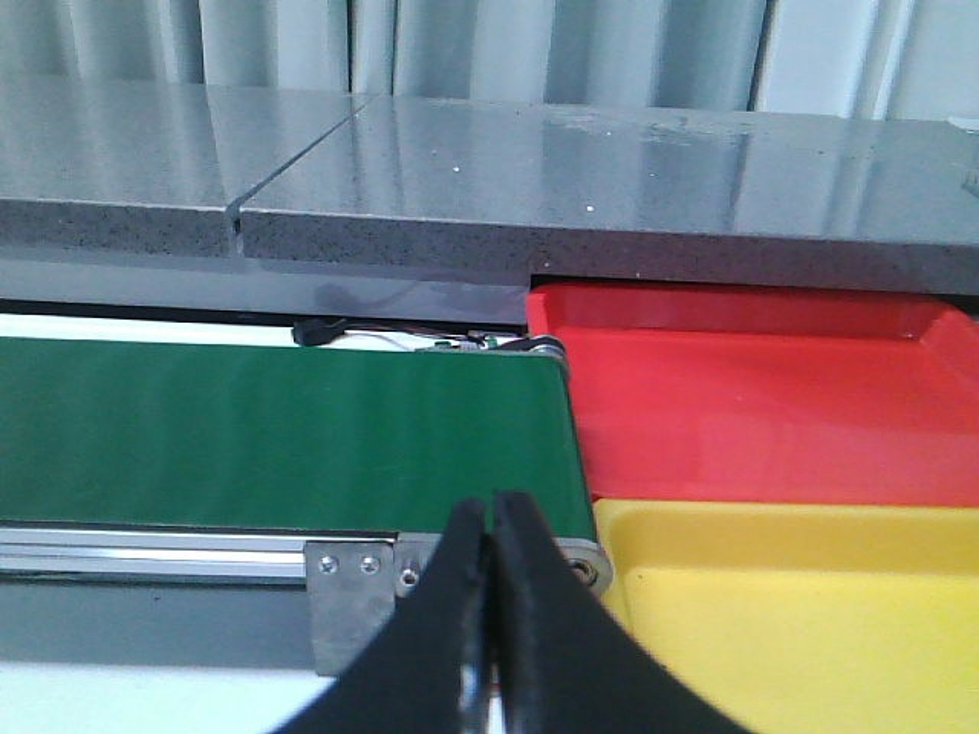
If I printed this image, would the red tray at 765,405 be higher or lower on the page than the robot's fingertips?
The red tray at 765,405 is higher in the image.
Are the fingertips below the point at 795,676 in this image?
No.
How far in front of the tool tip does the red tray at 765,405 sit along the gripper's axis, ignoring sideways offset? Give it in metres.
Roughly 0.357 m ahead of the tips.
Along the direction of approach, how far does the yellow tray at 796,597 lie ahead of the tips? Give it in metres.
0.191 m more.
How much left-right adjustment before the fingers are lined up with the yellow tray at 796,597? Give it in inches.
5.5 in right, more or less.
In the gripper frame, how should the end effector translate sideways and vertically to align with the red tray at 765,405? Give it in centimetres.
Move 17.9 cm right and 13.9 cm down.
